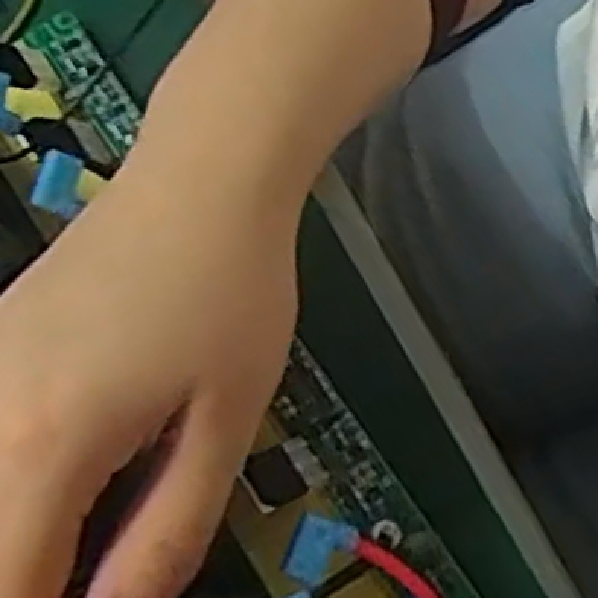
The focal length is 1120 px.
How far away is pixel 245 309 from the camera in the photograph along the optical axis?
0.27 meters

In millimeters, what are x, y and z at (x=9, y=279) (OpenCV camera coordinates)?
(-76, -6, 305)

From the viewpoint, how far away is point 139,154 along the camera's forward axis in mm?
296

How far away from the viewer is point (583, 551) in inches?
17.80

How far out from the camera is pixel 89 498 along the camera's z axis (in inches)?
10.36

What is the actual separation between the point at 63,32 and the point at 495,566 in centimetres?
21.6

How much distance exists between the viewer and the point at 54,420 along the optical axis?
25.5 cm

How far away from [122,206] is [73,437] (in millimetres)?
59

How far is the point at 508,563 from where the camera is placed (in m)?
0.33

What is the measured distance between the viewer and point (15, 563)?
0.26 metres

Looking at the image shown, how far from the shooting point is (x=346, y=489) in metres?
0.33

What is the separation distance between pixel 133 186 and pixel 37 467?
7.3 centimetres

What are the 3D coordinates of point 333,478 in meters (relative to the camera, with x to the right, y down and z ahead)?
(0.011, 0.052, 0.332)

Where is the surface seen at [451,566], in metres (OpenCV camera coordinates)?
(0.043, 0.075, 0.320)

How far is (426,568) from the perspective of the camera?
0.32 metres

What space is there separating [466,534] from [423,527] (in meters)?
0.01

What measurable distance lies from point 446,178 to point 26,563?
0.28 metres
